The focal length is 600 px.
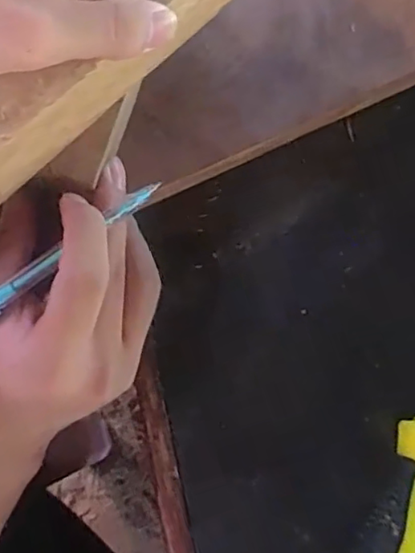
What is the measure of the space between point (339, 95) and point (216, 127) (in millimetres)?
68

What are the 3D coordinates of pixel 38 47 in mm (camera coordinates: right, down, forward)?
(-57, -77, 189)

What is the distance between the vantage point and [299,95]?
1.000 ft

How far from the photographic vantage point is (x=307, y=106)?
30.5 cm

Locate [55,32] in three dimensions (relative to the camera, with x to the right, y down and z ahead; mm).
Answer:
(-51, -82, 189)

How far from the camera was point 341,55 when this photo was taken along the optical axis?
310 mm

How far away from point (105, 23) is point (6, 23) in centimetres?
3.7

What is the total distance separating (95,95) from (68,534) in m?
0.544

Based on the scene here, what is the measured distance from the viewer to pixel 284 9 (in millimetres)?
309

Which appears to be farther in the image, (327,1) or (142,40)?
(327,1)

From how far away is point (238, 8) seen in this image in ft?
0.998

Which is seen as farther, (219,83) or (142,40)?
(219,83)

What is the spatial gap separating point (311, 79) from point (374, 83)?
1.30 inches

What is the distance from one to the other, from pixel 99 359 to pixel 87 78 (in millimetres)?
113

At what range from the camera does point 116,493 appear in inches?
38.18

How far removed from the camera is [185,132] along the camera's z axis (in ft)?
0.965

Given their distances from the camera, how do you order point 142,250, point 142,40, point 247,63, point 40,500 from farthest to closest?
point 40,500 > point 247,63 > point 142,250 > point 142,40

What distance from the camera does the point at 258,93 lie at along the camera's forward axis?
30.2 cm

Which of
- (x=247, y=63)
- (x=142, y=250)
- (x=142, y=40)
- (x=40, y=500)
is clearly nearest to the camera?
(x=142, y=40)

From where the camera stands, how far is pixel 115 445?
38.26 inches

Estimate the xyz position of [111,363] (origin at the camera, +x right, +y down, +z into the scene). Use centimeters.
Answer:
(-4.1, 3.6, 25.3)

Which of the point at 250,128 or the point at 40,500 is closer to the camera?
the point at 250,128

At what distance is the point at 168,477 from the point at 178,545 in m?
0.029
